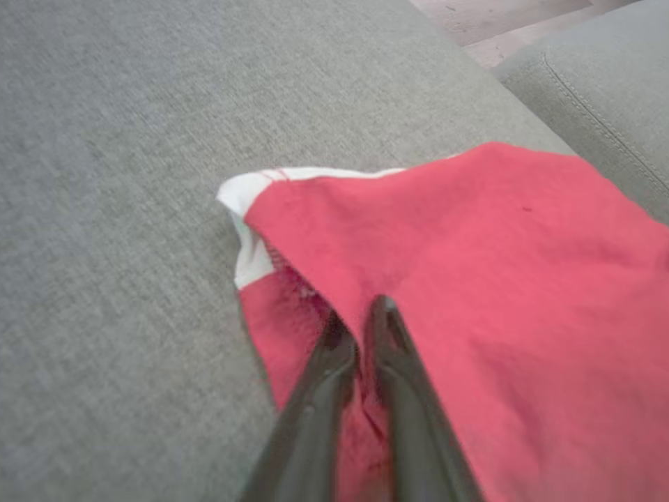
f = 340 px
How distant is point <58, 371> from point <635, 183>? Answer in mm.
441 mm
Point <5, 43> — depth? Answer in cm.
11.9 cm
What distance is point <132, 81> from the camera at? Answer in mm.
123 mm
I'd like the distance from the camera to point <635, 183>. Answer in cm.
31.7 cm
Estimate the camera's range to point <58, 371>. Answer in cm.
7.8 cm
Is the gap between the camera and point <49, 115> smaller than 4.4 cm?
no
